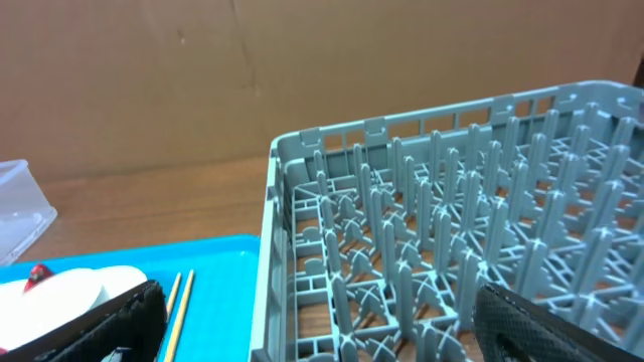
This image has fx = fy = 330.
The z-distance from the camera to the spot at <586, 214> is 35.3 centimetres.
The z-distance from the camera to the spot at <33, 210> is 54.1 centimetres.
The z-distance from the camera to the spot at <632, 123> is 41.2 centimetres.
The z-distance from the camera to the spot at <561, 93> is 46.9 centimetres.
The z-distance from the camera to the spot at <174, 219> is 51.7 centimetres.
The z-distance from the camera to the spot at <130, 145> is 66.4 centimetres.
